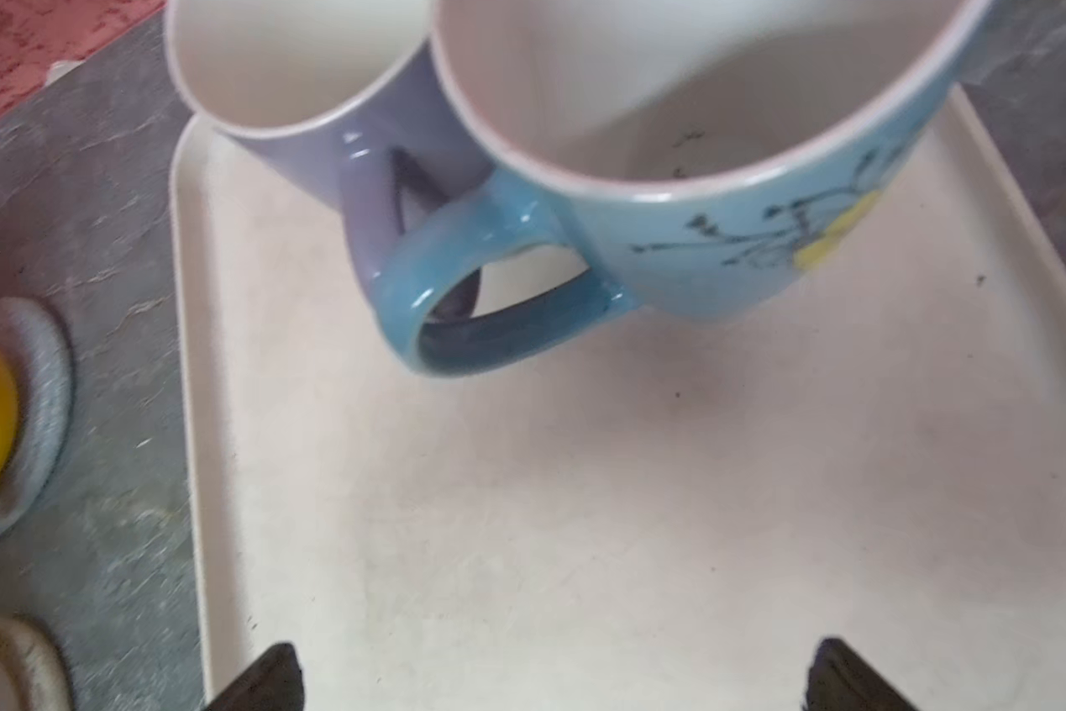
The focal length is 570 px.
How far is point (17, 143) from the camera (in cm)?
31.2
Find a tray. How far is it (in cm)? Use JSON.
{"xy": [554, 557], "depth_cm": 17.2}
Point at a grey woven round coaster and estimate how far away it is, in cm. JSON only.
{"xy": [16, 326], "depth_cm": 26.8}
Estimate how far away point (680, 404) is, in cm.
17.0
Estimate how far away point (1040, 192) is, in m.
0.15
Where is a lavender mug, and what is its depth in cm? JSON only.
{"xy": [296, 7], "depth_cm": 16.3}
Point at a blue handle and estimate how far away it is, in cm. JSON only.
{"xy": [498, 221], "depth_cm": 10.2}
